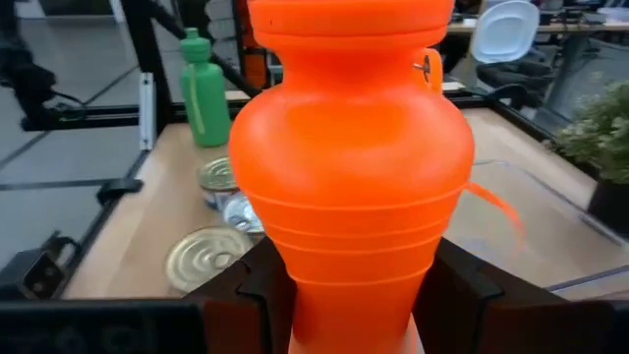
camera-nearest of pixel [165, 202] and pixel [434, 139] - pixel [434, 139]
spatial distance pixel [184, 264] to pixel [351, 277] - 27.8 cm
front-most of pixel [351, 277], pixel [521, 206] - pixel [351, 277]
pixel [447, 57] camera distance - 246.0 cm
